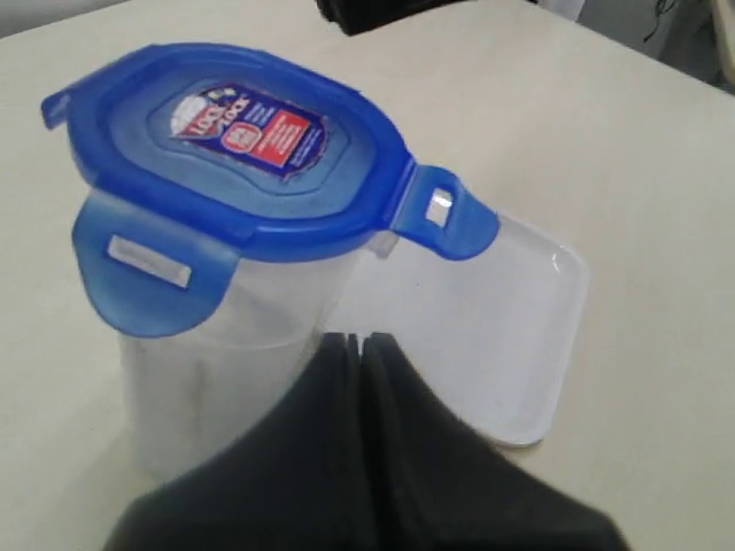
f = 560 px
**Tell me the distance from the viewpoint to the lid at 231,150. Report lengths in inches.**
roughly 5.4 inches

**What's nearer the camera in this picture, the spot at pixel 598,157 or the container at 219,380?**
the container at 219,380

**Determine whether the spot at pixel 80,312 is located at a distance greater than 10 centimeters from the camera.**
yes

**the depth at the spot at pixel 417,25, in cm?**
roughly 67.3 centimeters

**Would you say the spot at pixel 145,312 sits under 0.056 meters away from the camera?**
no

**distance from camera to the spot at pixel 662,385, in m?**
roughly 0.367 meters

